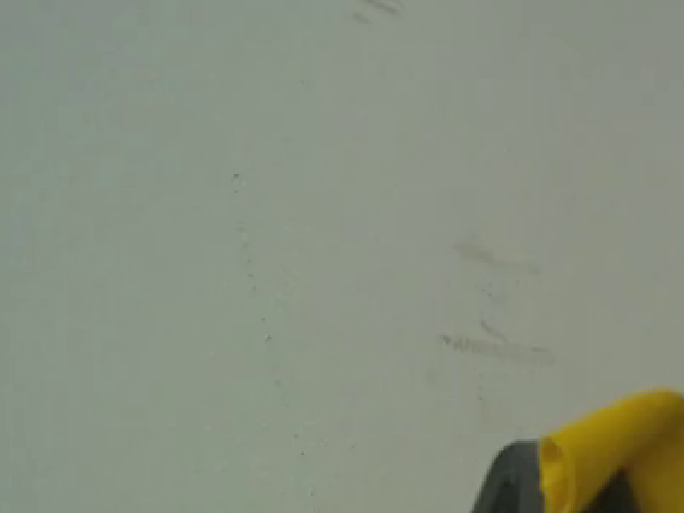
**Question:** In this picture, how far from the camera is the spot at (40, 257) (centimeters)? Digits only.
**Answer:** 28.0

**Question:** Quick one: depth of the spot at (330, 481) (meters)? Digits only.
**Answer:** 0.205

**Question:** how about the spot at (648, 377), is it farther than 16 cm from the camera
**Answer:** yes

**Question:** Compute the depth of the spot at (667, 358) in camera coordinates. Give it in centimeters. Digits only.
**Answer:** 22.3

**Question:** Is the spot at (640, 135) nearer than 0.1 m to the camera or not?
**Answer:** no

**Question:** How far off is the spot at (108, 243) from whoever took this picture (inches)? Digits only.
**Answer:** 11.1

